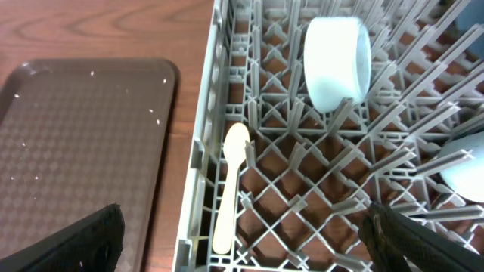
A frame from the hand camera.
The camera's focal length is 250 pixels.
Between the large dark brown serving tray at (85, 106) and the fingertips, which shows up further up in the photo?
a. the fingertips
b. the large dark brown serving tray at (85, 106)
b.
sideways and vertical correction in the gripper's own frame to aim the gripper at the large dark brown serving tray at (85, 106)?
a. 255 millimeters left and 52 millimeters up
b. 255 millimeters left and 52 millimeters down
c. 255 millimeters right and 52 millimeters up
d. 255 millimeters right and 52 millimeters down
b.
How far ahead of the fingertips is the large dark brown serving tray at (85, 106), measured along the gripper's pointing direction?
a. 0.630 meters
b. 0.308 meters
b.
